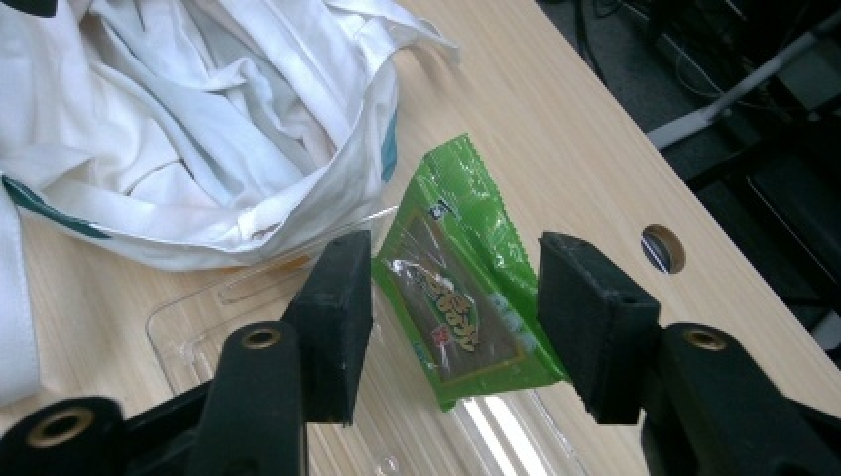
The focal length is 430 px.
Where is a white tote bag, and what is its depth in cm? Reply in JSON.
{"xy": [197, 116], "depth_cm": 29.6}
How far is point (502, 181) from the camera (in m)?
0.38
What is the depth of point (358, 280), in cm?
8.5
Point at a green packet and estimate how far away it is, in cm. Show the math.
Position in the image: (453, 274)
Edge pixels: (412, 181), (506, 389)
Apparent size = sqrt((506 - 412)^2 + (389 - 181)^2) = 228 px
Physical size: about 10.7 cm
Distance = focal length * physical size / apparent size = 430 * 10.7 / 228 = 20.2 cm
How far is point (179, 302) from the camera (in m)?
0.27
